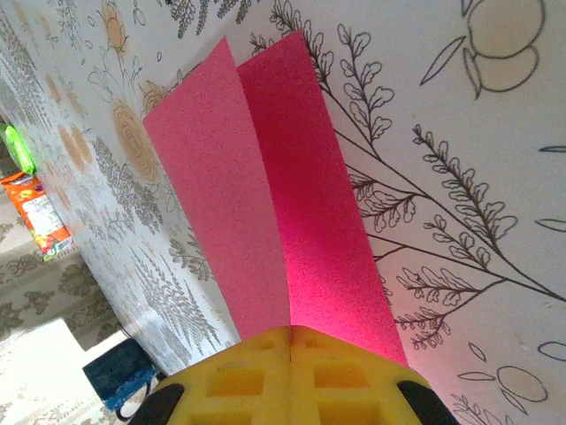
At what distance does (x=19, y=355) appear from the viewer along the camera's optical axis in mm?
607

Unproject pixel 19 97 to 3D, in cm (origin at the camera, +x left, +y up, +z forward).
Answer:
(26.3, 11.3, 33.8)

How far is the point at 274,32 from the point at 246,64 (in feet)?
0.04

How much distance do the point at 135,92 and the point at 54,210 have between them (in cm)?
53.3

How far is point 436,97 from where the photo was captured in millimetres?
59

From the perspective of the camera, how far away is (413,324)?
0.287 ft

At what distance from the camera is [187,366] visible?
0.35 m

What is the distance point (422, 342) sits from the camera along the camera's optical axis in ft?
0.29

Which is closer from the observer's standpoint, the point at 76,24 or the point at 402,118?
the point at 402,118

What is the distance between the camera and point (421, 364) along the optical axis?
9.2 cm

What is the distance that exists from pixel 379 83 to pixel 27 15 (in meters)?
0.23

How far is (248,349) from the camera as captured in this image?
3.00 inches

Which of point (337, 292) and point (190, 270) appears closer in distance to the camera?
point (337, 292)

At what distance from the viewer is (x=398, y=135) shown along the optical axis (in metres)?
0.07

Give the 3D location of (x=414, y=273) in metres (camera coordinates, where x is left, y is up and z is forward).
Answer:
(-0.030, -0.014, 0.080)

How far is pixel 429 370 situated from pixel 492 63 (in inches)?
3.00

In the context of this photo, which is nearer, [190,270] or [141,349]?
[190,270]
